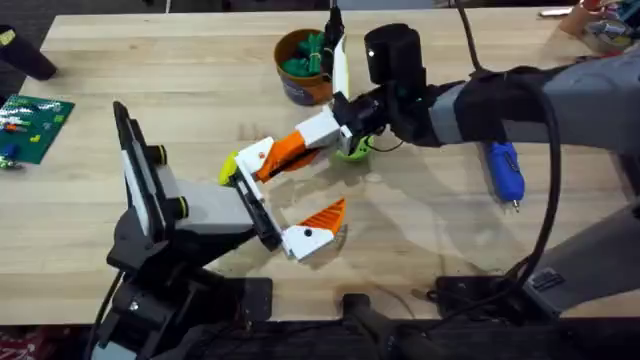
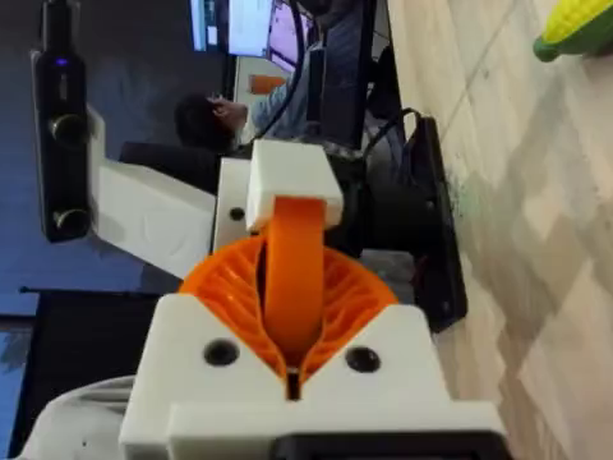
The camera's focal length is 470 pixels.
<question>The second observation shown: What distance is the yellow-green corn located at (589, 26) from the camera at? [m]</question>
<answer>Approximately 0.221 m.</answer>
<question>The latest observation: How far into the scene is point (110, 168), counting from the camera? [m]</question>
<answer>0.272 m or so.</answer>
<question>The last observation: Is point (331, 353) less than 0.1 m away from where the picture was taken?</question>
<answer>nope</answer>
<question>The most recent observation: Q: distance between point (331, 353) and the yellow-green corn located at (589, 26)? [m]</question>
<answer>Around 0.196 m.</answer>
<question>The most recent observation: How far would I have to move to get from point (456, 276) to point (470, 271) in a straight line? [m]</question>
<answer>About 0.013 m apart.</answer>
